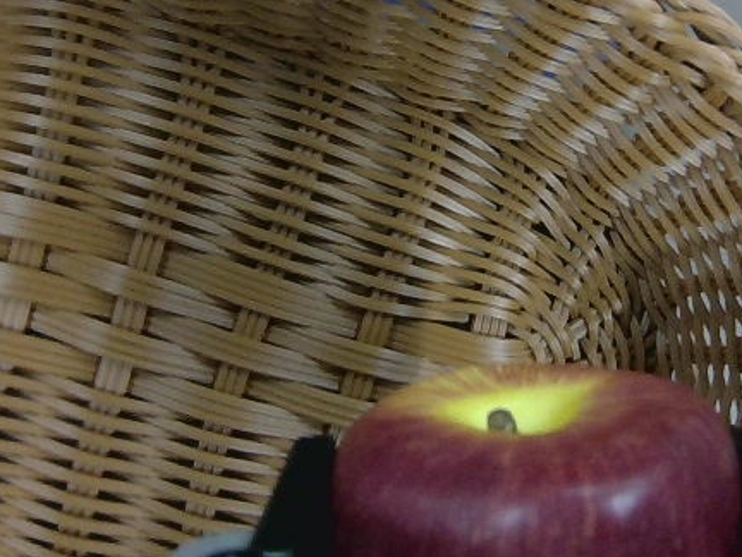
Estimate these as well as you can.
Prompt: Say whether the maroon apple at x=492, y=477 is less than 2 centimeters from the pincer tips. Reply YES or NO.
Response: NO

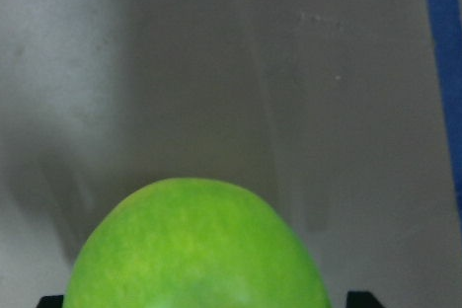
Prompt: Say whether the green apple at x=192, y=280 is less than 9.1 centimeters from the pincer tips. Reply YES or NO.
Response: YES

